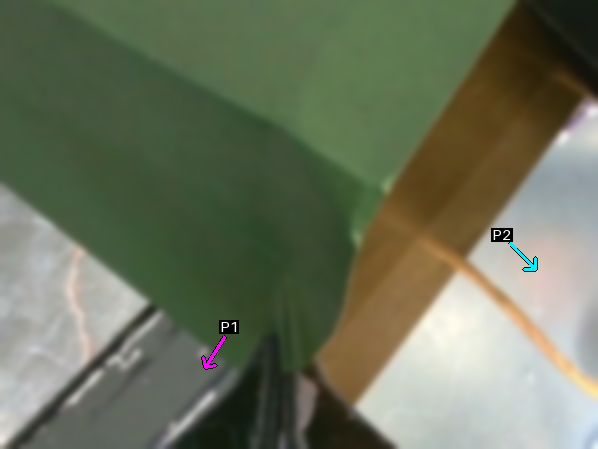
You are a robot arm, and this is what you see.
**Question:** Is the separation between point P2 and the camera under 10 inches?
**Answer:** No

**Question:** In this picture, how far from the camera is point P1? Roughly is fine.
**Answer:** 14 inches

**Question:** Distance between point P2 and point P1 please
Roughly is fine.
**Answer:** 13 inches

